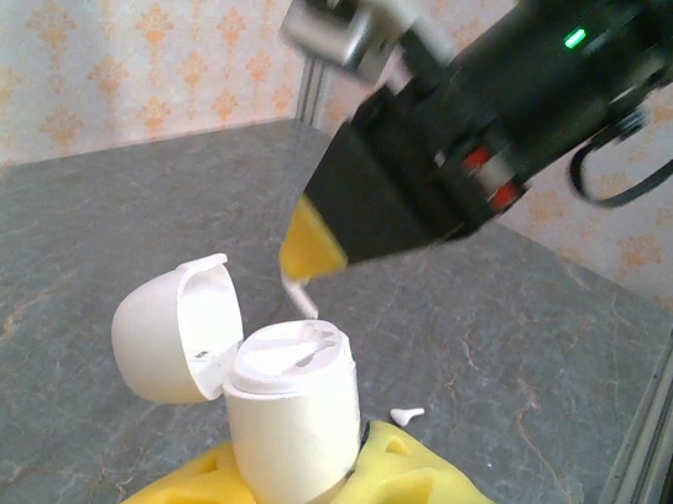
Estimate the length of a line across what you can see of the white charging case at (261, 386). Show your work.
Real size ≈ 4.1 cm
Opposite edges: (157, 277), (347, 475)
Size in pixels = √((347 − 157)² + (475 − 277)²) = 274 px
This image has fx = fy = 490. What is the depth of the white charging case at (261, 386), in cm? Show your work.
Depth = focal length × real size / size in pixels = 490 × 4.1 / 274 = 7.3 cm
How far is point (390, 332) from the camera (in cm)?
49.2
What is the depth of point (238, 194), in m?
0.661
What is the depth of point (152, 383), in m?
0.071
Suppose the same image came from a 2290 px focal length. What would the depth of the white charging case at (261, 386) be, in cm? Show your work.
Depth = focal length × real size / size in pixels = 2290 × 4.1 / 274 = 34.3 cm
